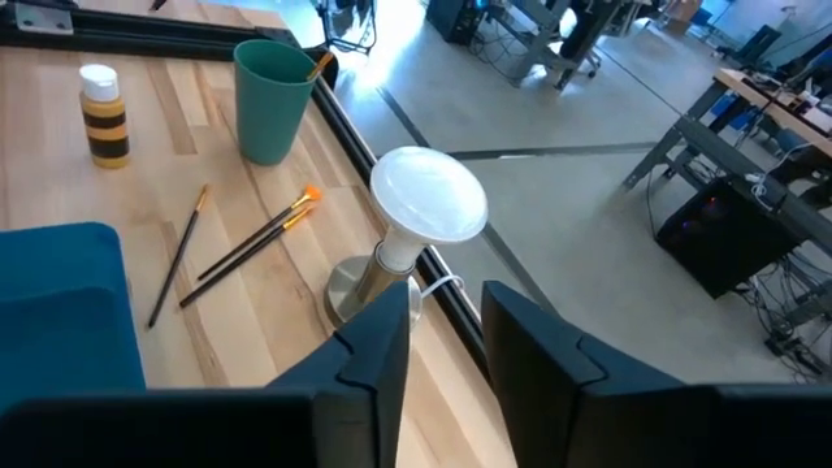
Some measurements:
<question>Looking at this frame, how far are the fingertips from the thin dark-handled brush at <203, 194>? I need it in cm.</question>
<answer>Approximately 41.5 cm.</answer>
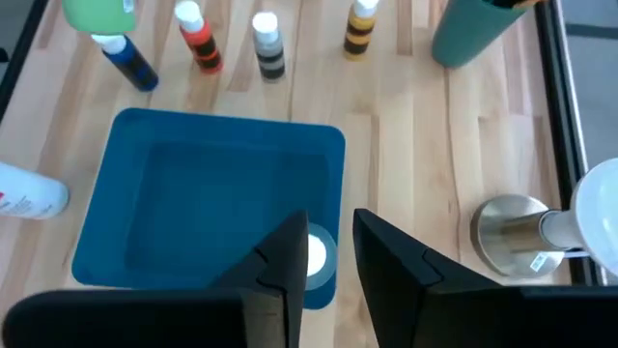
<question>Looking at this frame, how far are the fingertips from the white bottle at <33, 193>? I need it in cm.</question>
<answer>Approximately 37.8 cm.</answer>
